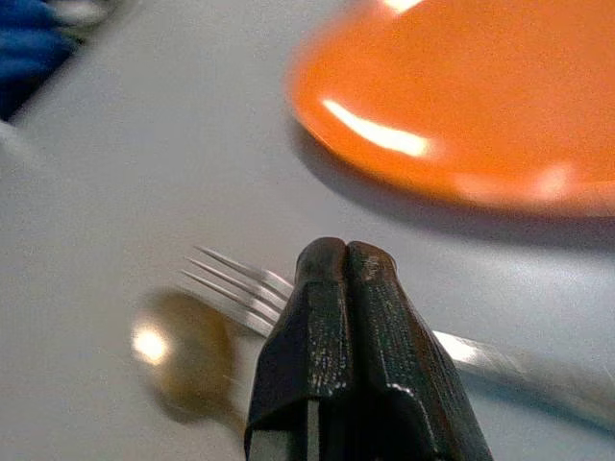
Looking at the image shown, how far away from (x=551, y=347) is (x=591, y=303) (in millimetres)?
17

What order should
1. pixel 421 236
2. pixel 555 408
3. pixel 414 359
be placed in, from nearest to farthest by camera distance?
pixel 414 359
pixel 555 408
pixel 421 236

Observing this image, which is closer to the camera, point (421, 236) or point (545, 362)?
point (545, 362)

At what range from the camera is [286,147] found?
20.6 centimetres

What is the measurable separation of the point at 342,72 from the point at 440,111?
0.065 meters

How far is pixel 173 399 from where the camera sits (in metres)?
0.151

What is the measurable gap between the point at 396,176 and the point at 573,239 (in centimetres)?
6.4

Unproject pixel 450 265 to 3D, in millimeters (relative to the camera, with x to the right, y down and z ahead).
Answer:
(47, 12, 132)

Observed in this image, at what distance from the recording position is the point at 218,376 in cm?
14.7

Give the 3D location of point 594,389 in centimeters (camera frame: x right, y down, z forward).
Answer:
(7.1, 4.0, 9.9)

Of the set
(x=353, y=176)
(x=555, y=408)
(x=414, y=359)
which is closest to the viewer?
(x=414, y=359)

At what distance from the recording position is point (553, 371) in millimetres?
104

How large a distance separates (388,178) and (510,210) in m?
0.048

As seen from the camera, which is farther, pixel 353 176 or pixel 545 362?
pixel 353 176

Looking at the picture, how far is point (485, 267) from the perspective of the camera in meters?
0.127

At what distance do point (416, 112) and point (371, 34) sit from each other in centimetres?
7.4

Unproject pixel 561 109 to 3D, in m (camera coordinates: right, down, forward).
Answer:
(0.092, -0.044, 0.144)

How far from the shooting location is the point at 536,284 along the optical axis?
11.8 cm

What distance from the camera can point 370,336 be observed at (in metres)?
0.063

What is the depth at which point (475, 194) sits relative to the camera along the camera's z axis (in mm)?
137

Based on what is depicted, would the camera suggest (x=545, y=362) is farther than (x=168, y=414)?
No

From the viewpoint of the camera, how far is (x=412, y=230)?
14.6 cm

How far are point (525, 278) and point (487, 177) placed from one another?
0.039m
